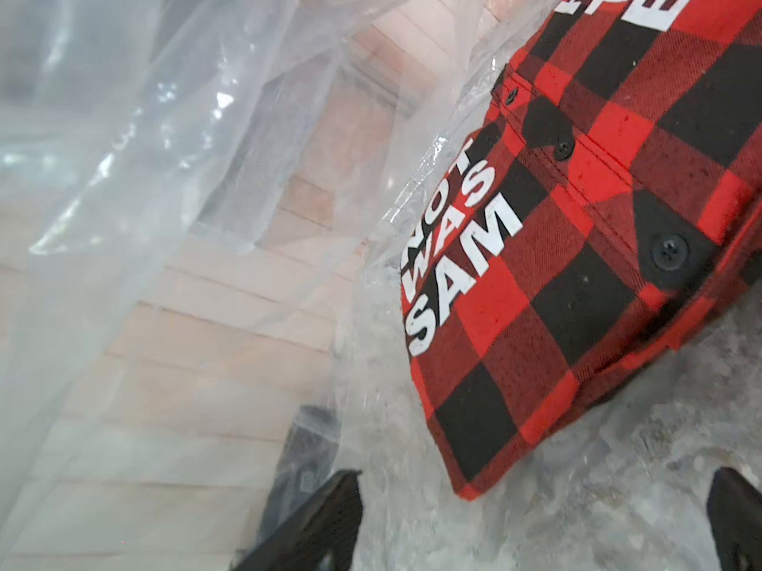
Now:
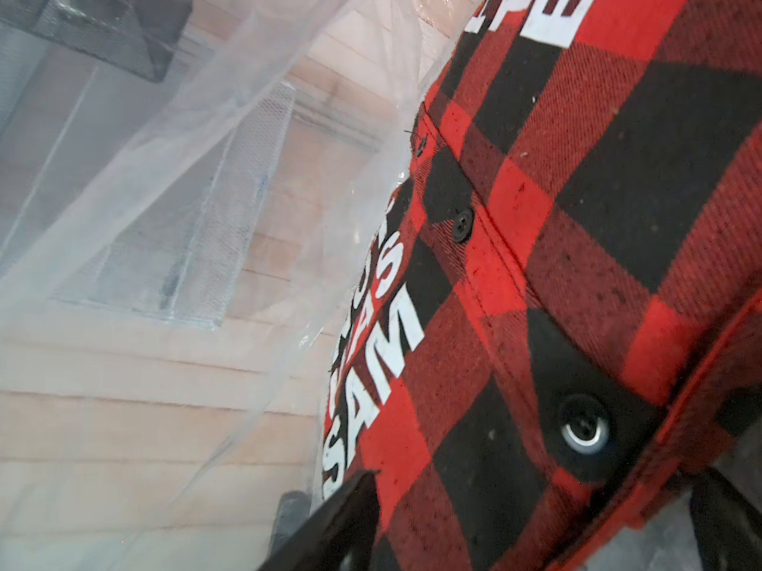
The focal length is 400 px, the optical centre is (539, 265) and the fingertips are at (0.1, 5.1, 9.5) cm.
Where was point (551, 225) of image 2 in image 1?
[652, 139]
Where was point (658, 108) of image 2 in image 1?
[736, 74]
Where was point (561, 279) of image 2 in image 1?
[661, 169]
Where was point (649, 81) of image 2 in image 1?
[728, 55]
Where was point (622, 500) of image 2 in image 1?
[686, 309]
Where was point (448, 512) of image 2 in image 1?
[543, 333]
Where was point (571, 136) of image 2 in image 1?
[667, 86]
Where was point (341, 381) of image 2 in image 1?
[426, 270]
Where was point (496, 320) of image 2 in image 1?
[602, 203]
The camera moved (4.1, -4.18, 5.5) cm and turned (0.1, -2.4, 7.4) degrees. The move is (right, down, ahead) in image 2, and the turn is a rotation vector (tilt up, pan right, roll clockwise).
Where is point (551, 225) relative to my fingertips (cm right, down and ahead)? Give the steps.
Match in image 1: (652, 139)
Lens distortion: small, but non-square pixels can throw off triangulation
Depth ~ 10.6 cm
Right of the camera = (x - centre x) * depth / focal length = (551 - 539) * 10.6 / 400 = 0.3 cm
Down from the camera = (y - centre y) * depth / focal length = (225 - 265) * 10.6 / 400 = -1.1 cm
Offset = (right, down, depth) - fingertips = (0.3, -1.1, 10.6) - (0.1, 5.1, 9.5) = (0.2, -6.2, 1.1) cm
Between the fingers? no
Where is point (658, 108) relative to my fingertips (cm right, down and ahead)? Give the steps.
Match in image 1: (736, 74)
Lens distortion: small
Without the rotation = (736, 74) rotated by (-0.1, 2.4, -7.4) degrees = (730, 46)
Shift in x = 730 - 658 = 72 px
Pixels from centre = 730 - 539 = 191 px
Depth = (focal length * move right - pixels from centre * move ahead) / shift = (400 * 4.1 - 191 * 5.5) / 72 = (1640 - 1050.5) / 72 = 589.5 / 72 = 8.2 cm
Right of the camera ~ 2.4 cm
Down from the camera ~ -3.0 cm
Offset = (right, down, depth) - fingertips = (2.4, -3.0, 8.2) - (0.1, 5.1, 9.5) = (2.3, -8.1, -1.3) cm
Between the fingers? no
